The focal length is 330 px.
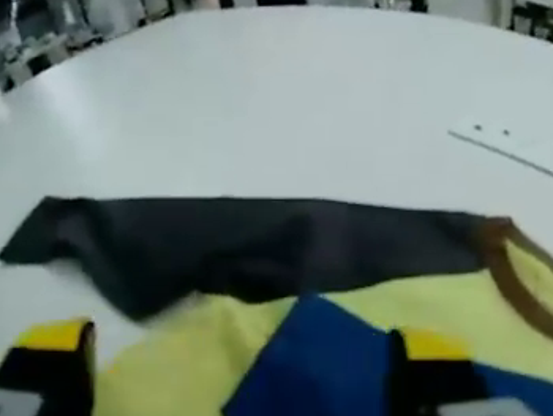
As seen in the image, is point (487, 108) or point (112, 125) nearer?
point (487, 108)

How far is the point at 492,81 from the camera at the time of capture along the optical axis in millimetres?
386

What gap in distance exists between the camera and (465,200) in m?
0.240

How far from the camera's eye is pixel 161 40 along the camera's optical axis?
3.141ft

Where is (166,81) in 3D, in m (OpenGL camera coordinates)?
(-0.206, 0.239, -0.574)

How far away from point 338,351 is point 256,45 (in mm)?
662

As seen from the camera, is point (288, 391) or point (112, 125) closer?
point (288, 391)

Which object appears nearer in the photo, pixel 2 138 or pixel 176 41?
pixel 2 138

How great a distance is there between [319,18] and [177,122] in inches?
23.67

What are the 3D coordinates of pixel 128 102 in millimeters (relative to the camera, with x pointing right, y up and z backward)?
(-264, 188, -533)

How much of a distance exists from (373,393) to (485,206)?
17.5 centimetres

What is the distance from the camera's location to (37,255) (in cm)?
25.8

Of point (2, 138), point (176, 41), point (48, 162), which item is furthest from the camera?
point (176, 41)

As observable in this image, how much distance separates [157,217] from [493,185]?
0.292 meters

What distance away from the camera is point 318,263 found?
0.660ft

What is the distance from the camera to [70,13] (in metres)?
4.023

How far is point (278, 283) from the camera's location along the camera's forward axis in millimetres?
200

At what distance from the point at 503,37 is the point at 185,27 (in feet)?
3.419

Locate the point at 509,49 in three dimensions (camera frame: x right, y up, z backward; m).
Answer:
(0.480, 0.292, -0.489)

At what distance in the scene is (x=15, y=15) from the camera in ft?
11.175

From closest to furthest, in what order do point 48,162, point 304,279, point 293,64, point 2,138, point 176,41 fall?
point 304,279, point 48,162, point 293,64, point 2,138, point 176,41

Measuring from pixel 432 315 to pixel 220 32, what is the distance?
0.925m

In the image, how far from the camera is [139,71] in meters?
0.684
